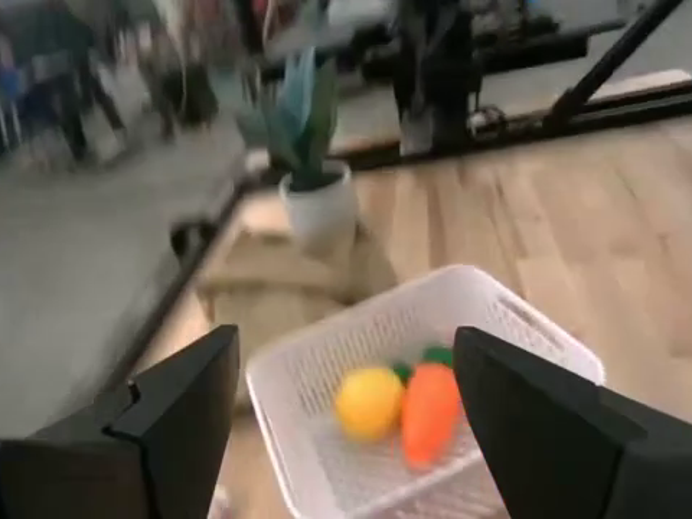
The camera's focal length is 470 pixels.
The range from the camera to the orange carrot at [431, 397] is 31.1cm.
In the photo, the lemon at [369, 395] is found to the right of the gripper.
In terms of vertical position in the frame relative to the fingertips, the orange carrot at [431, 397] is further down.
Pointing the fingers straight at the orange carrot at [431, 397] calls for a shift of 7.3cm right and 13.4cm down.
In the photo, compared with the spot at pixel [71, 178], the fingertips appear lower.
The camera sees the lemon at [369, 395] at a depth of 32.6cm.
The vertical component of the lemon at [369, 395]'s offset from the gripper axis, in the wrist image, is 14.3cm down.
